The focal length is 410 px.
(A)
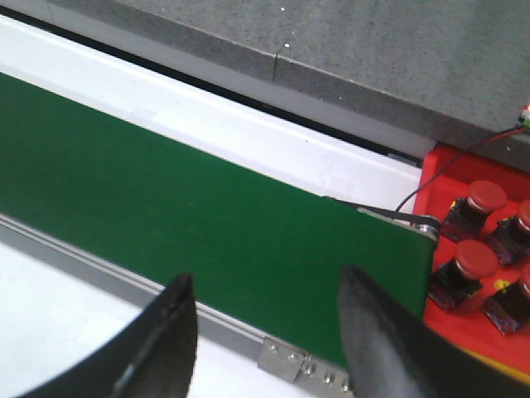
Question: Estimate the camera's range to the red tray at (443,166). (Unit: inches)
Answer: around 19.8 inches

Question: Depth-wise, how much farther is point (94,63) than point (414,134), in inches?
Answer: around 4.0 inches

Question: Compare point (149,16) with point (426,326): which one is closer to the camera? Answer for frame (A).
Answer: point (426,326)

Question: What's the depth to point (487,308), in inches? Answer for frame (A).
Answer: around 15.8 inches

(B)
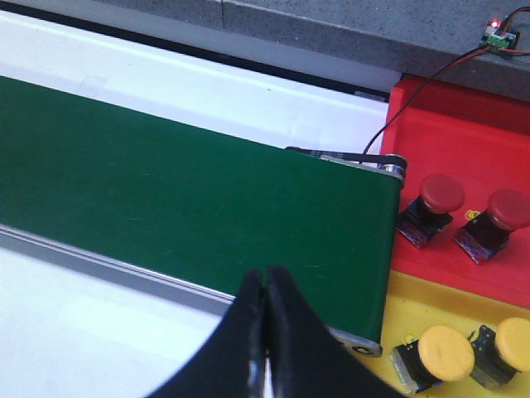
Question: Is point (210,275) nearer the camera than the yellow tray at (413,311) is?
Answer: yes

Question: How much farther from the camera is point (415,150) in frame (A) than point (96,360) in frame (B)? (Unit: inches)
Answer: 7.0 inches

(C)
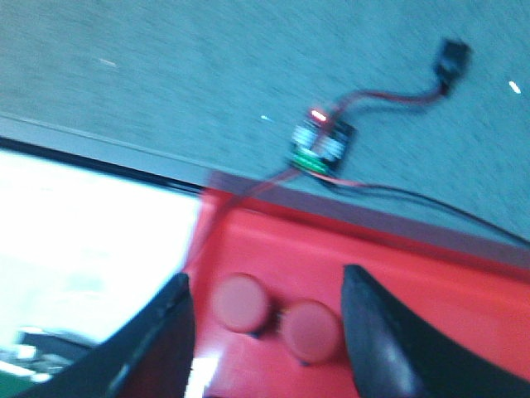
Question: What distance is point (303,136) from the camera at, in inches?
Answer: around 11.2 inches

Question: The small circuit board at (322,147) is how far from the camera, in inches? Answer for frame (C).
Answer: around 10.7 inches

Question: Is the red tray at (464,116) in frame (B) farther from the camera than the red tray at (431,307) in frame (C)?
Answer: yes

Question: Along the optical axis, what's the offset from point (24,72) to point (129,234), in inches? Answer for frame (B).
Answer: around -7.4 inches

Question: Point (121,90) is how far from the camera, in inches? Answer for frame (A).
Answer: around 22.3 inches

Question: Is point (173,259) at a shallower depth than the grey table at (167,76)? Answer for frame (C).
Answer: no

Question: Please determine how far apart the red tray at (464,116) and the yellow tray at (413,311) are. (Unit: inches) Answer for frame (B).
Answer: around 9.9 inches

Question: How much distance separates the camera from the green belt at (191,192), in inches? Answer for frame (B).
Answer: around 14.0 inches

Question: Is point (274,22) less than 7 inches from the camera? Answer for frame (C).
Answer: no

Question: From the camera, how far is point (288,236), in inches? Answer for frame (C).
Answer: around 14.1 inches

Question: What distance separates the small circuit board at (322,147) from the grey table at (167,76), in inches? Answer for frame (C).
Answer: around 5.1 inches

